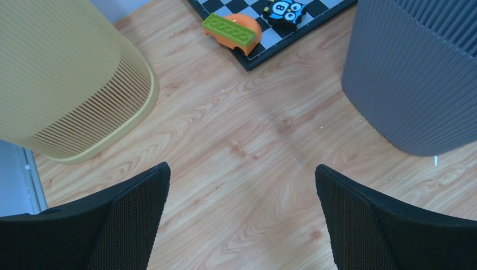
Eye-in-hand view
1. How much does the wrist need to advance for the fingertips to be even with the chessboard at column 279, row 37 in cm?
33.7 centimeters
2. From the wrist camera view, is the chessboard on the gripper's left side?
no
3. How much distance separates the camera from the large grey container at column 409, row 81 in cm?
26.0 centimeters
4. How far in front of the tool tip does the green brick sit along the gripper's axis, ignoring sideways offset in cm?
34.4 centimeters
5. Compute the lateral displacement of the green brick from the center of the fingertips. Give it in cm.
left by 5.2 centimeters
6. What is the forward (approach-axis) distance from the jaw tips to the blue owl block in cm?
36.8 centimeters
